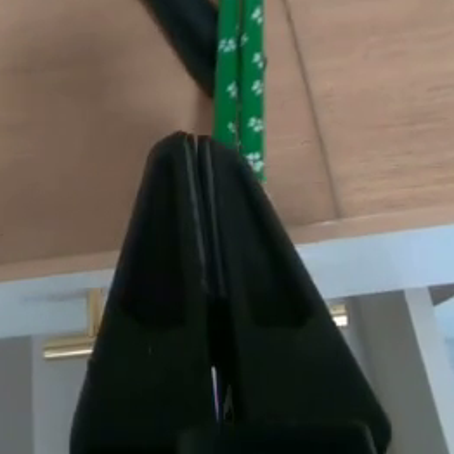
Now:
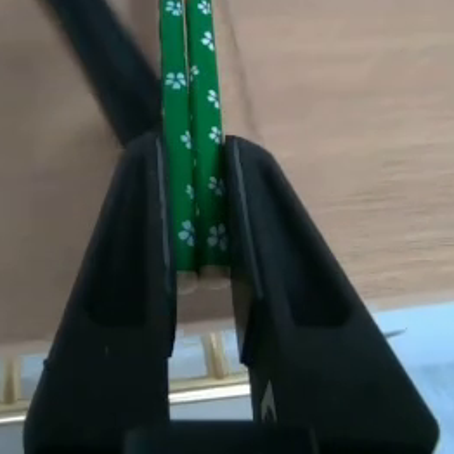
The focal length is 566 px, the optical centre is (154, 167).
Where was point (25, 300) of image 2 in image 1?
[104, 217]
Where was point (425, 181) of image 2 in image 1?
out of view
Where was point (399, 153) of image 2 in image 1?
[444, 78]
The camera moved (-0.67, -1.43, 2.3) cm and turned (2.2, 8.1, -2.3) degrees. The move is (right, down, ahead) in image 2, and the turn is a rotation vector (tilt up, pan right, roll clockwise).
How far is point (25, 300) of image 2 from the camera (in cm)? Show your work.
Match in image 1: (104, 217)
Lens distortion: small
Without the rotation = (104, 217) rotated by (-2.2, -8.1, 2.3) degrees = (19, 237)
Disparity in y = 237 - 300 = -63 px
Pixels from centre = 237 - 167 = 70 px
Depth = (focal length · move down - pixels from centre · move ahead) / disparity = (566 · (-1.43) - 70 · 2.3) / (-63) = (-809.38 - 161) / (-63) = -970.38 / (-63) = 15.4 cm
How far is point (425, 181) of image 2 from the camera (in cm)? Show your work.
Match in image 1: out of view, so can't triangulate
Depth by eye ≈ 17.2 cm
